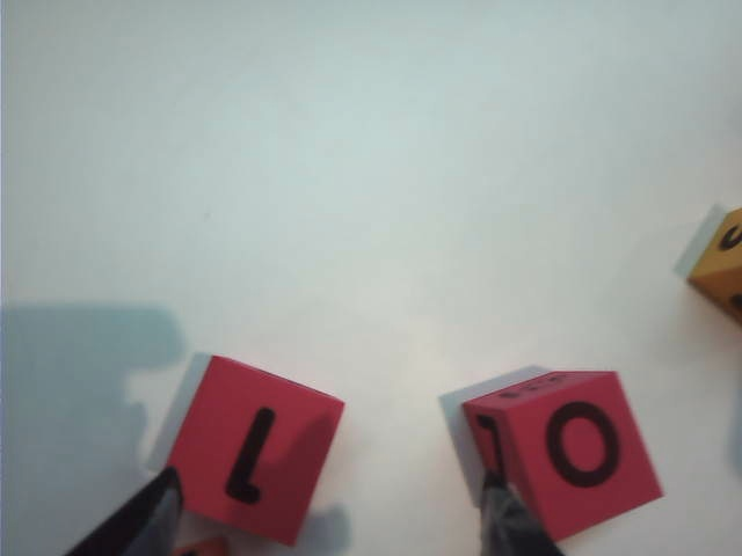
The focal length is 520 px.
- gripper lateral delta to the H-topped yellow block at pixel <717, 272>: 7.1 inches right.
- L/R offset from the fingertips to the red block at pixel <253, 440>: 1.5 inches left.
- the red block at pixel <253, 440> approach depth from the fingertips: 2.8 inches.
